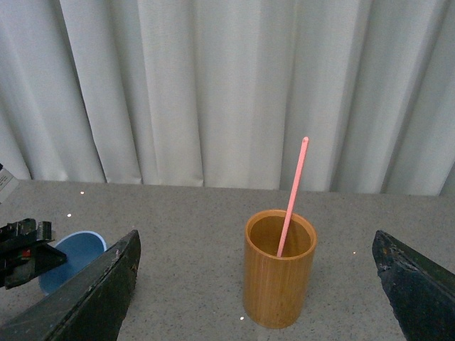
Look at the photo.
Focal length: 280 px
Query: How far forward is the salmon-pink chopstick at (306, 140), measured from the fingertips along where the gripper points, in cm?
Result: 23.7 centimetres or so.
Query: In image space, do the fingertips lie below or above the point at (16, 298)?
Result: In the 2D image, the fingertips are above the point at (16, 298).
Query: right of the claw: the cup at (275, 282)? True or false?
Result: true
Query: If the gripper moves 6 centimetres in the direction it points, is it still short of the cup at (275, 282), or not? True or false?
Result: true
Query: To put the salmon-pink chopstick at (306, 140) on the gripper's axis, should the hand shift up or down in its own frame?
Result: It's down.
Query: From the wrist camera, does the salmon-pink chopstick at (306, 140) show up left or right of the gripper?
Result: I'm going with right.
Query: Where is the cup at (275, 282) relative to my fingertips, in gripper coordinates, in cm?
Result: Move 4.5 centimetres right, 19.1 centimetres down and 13.5 centimetres forward.
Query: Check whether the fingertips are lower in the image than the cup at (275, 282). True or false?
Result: False.
